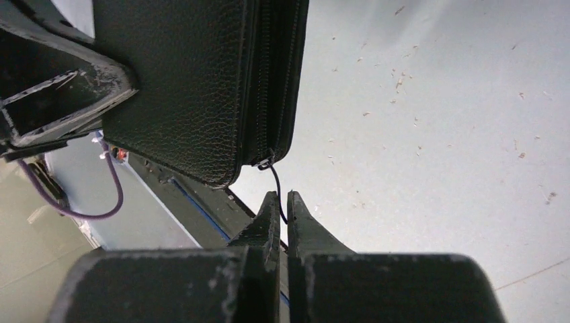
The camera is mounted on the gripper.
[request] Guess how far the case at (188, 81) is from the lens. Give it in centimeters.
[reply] 13.3 cm.
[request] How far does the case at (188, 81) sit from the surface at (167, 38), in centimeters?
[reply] 2.2 cm.
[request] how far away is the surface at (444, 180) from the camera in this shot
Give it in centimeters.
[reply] 17.7 cm.
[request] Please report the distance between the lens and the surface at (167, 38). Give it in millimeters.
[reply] 133 mm.
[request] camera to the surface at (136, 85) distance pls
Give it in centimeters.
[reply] 15.0 cm.
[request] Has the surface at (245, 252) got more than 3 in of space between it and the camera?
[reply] No.
